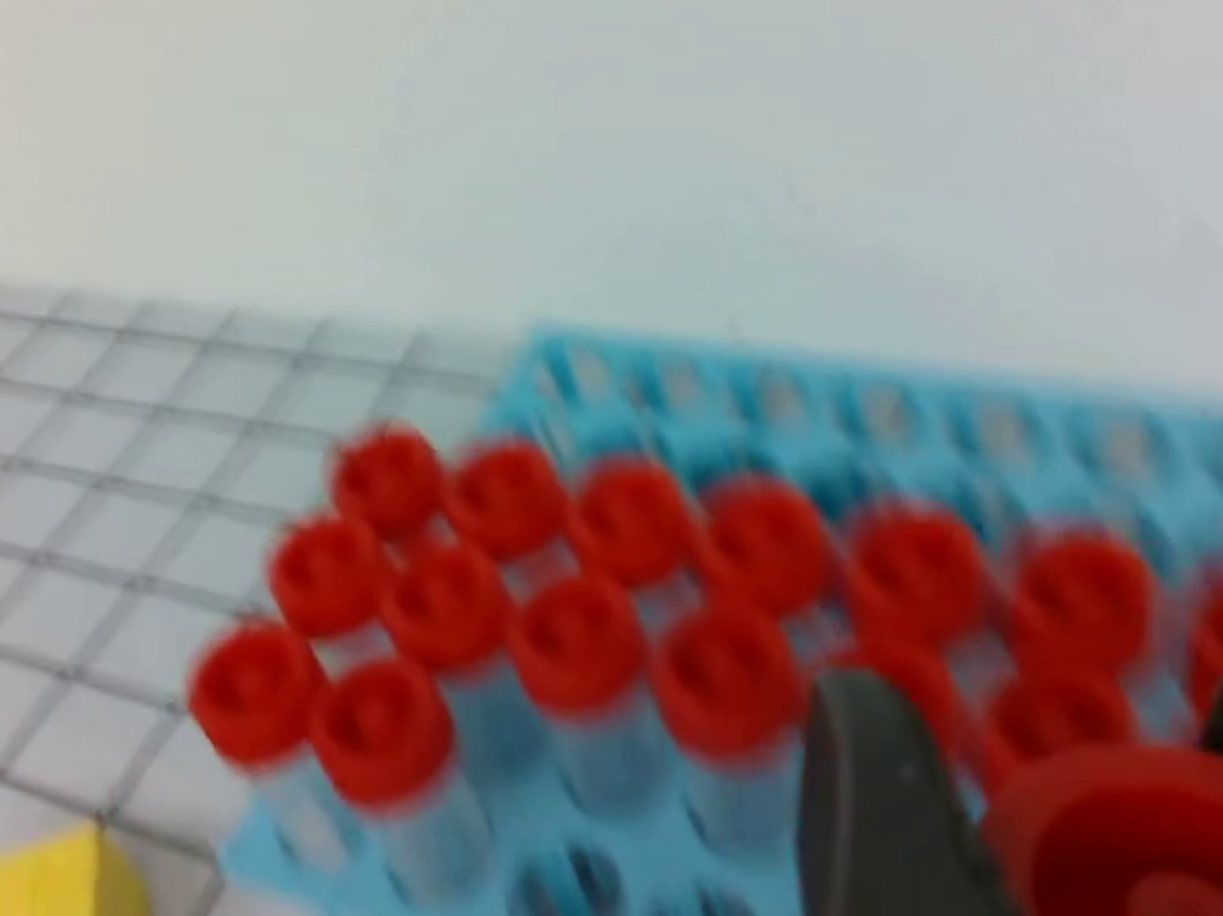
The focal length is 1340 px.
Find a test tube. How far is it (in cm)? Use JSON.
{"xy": [259, 680], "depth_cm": 29.9}
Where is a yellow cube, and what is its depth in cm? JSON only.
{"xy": [76, 872], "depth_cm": 36.1}
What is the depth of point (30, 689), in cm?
45.1
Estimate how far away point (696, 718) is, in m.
0.262
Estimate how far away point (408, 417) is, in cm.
50.6
